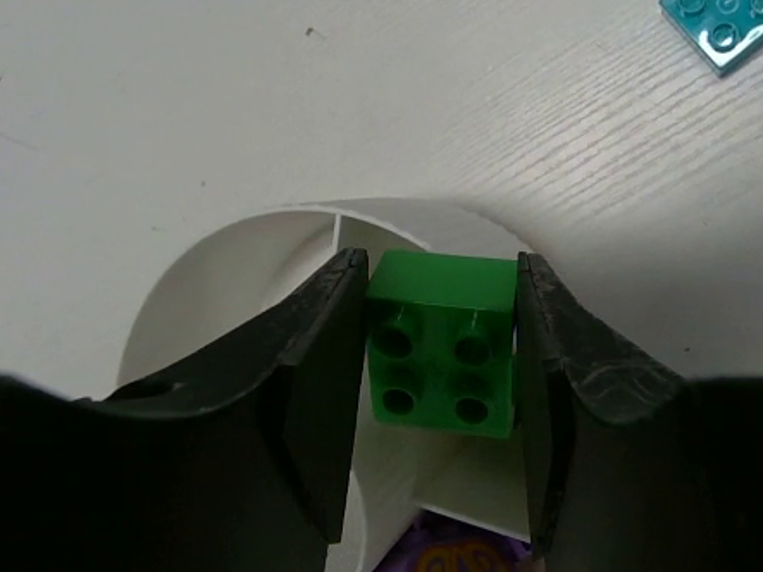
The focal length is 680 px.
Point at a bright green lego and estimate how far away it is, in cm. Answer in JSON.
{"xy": [440, 310], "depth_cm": 13.5}
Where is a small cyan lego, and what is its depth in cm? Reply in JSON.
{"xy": [731, 6], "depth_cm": 21.9}
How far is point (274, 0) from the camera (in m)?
0.300
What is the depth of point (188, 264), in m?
0.206
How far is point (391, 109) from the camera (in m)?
0.283
